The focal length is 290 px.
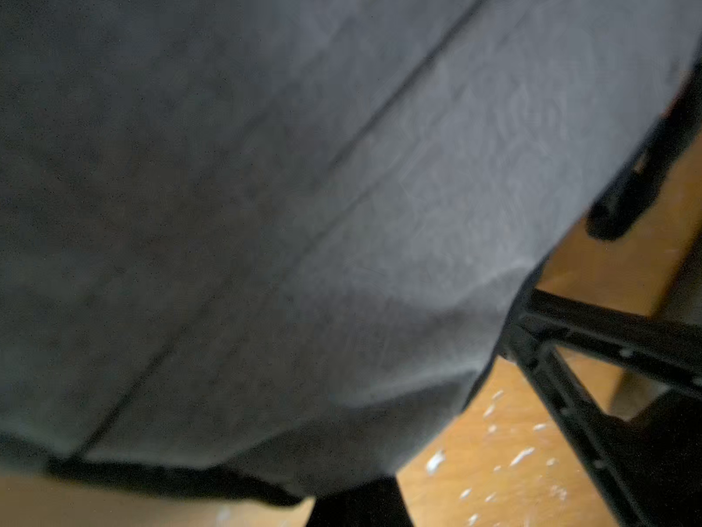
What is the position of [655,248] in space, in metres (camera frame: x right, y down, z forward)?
(0.179, -0.008, 0.177)

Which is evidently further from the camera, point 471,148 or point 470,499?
point 470,499

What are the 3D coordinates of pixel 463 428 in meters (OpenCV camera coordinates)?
(0.051, 0.070, 0.135)

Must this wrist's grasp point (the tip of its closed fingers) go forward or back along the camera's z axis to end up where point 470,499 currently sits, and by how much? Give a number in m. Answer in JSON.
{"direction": "forward", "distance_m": 0.061}

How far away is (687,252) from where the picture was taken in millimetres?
206

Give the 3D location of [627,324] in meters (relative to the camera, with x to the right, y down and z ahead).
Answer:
(0.085, 0.017, 0.092)

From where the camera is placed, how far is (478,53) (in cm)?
5.2

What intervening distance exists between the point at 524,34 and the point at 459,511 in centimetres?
19.0

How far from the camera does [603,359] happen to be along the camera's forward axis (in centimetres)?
9.8

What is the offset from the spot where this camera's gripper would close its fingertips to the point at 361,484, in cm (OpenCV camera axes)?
(0.4, -0.2, -2.7)

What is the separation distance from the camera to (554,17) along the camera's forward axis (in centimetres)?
5.4

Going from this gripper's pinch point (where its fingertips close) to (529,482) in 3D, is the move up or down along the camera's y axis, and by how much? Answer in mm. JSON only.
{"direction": "down", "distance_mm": 79}

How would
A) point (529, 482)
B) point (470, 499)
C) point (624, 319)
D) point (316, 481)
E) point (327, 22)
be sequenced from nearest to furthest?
point (327, 22), point (316, 481), point (624, 319), point (470, 499), point (529, 482)

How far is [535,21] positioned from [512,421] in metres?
0.16

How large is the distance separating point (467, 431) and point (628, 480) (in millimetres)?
59

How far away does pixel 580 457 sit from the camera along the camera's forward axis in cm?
9.9

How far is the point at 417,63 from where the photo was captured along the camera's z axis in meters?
0.05

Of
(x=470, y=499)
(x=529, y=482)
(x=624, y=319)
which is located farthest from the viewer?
(x=529, y=482)

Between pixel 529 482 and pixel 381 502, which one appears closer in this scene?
pixel 381 502

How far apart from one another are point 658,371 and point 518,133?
89mm

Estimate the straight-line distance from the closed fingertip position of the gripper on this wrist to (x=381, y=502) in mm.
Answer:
31

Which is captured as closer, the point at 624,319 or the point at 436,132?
the point at 436,132

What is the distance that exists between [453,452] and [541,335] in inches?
2.69

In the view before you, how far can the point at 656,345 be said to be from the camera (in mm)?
88

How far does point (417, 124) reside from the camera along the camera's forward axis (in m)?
0.05

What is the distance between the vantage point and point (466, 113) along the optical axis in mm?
54

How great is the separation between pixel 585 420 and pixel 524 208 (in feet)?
0.24
